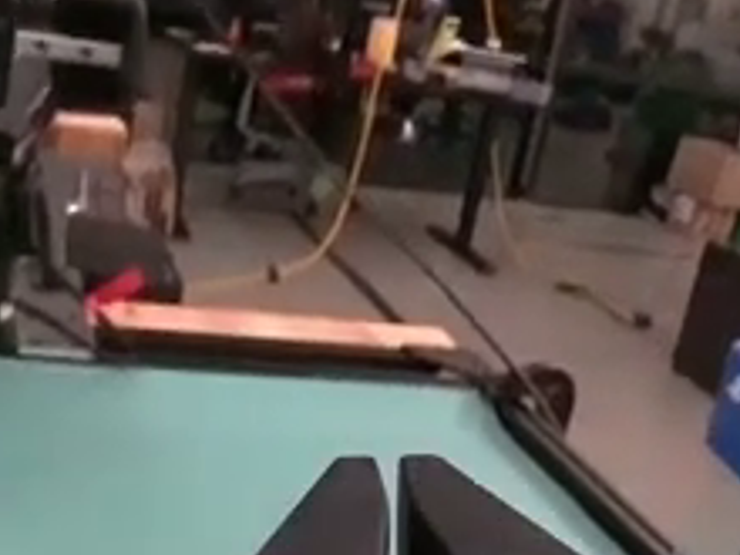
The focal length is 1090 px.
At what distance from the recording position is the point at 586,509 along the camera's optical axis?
642mm

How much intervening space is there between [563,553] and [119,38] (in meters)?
0.48

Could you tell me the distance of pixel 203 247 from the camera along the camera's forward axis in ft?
12.53

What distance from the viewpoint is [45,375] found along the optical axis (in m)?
0.66

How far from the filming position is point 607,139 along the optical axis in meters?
5.23

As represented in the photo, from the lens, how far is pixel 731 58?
5.20 meters

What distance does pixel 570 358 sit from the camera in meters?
3.43

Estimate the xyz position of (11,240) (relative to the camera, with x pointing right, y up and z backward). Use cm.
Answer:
(-21.8, 2.2, -65.3)

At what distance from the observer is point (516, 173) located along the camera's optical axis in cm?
519.4

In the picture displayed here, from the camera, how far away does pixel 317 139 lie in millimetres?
4343

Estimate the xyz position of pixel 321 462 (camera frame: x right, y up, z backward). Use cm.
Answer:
(-2.9, -10.8, -63.2)

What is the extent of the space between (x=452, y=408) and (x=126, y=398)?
0.733 feet

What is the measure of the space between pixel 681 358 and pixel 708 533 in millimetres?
3342

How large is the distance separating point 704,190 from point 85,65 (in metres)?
5.03

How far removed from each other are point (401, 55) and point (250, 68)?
1.998ft

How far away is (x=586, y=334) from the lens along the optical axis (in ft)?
12.12

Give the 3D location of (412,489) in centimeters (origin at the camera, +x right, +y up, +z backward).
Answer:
(0.4, -1.9, -9.7)
